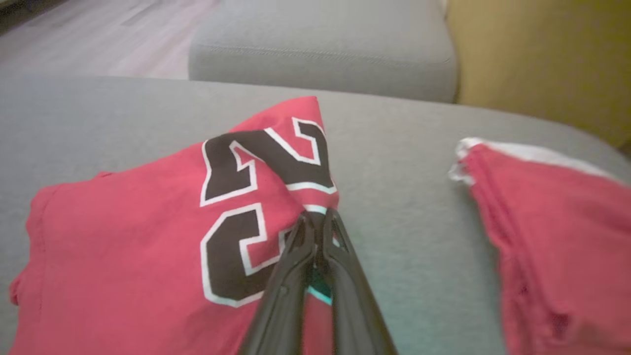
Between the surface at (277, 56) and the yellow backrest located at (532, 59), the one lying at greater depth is the surface at (277, 56).
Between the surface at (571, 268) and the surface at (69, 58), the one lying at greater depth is the surface at (69, 58).
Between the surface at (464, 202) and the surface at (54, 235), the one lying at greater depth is the surface at (464, 202).
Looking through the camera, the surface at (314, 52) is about 0.44 meters away.
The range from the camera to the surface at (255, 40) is 0.45 meters.
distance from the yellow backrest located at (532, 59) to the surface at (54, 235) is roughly 0.56 meters
